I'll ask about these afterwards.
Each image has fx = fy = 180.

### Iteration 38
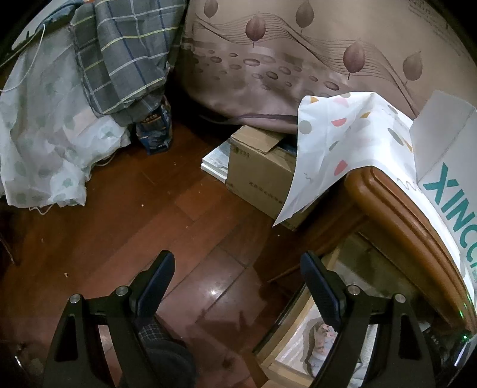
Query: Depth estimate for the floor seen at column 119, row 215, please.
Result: 58.1 centimeters
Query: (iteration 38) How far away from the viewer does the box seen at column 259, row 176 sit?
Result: 53.5 centimeters
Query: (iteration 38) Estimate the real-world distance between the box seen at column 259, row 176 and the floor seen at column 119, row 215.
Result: 51.8 centimeters

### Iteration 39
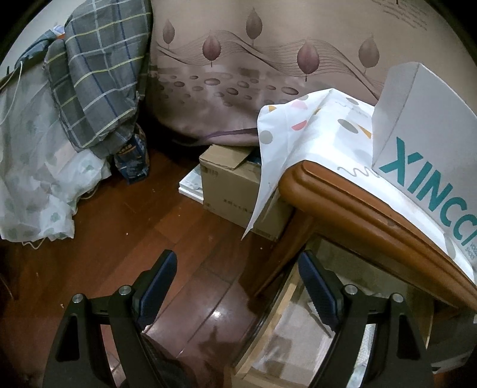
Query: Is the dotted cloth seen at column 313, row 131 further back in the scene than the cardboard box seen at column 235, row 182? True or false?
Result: false
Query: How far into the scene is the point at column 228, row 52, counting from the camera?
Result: 39.1 centimeters

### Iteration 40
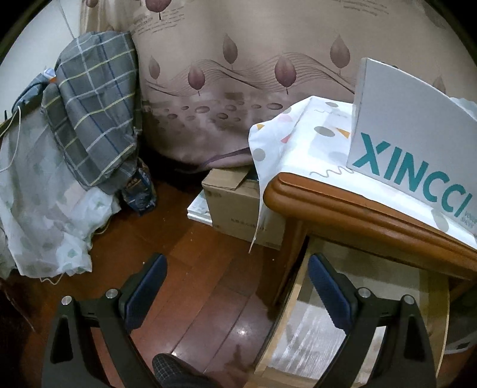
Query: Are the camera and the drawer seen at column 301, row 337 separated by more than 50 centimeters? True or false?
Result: false
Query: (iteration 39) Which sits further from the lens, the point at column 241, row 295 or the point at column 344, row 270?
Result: the point at column 241, row 295
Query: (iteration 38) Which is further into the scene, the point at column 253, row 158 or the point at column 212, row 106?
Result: the point at column 212, row 106
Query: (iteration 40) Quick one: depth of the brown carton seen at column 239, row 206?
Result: 55.2 centimeters
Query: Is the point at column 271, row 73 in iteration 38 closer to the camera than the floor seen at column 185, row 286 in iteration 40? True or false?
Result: true
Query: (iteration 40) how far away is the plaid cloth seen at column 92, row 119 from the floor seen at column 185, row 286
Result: 69.6 centimeters
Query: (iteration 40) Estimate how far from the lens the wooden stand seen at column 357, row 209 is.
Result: 13.3 centimeters
